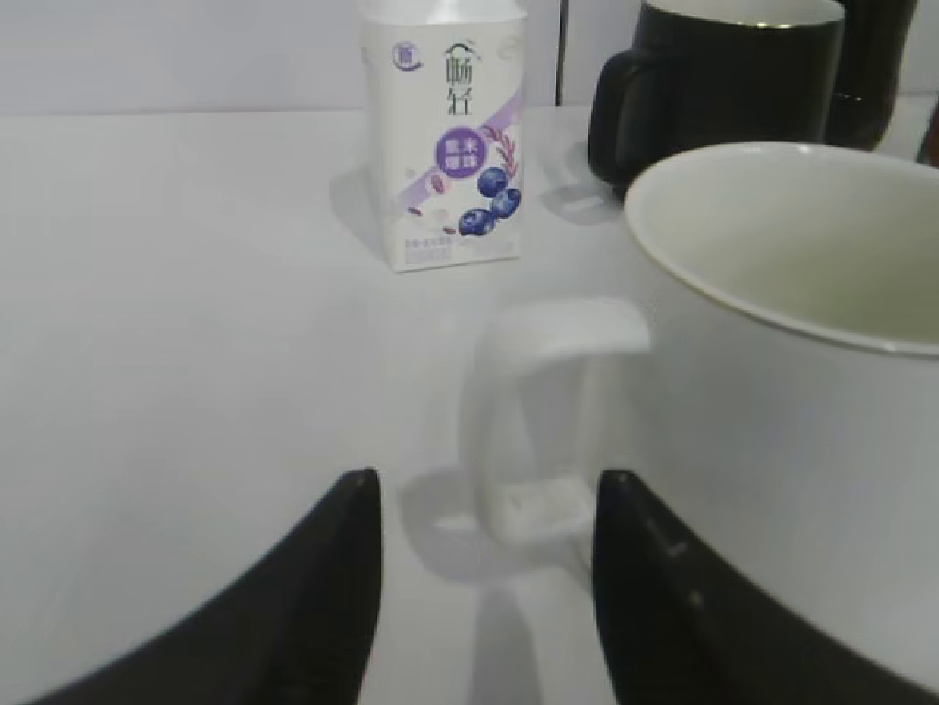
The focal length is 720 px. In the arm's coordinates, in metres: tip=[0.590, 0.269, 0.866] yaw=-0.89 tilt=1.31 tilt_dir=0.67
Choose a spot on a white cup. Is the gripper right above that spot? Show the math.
White cup: pixel (778, 345)
Where the gripper would land: (475, 690)
Error right in the image: about 0.044 m
Error up in the image: about 0.011 m
Image right, in the arm's axes = (cos(yaw), sin(yaw)) = (cos(-0.89), sin(-0.89)) = (0.629, -0.777)
Image up, in the arm's axes = (-sin(yaw), cos(yaw)) = (0.777, 0.629)
Move = error right * image right + error up * image up = 0.044 * (0.629, -0.777) + 0.011 * (0.777, 0.629) = (0.036, -0.027) m
Goal = tip + move = (0.590, 0.269) + (0.036, -0.027) = (0.626, 0.242) m
Distance to move = sqrt(0.036^2 + (-0.027)^2) = 0.045 m
Lined up (within 0.02 m)? 0.045 >= 0.02, so no
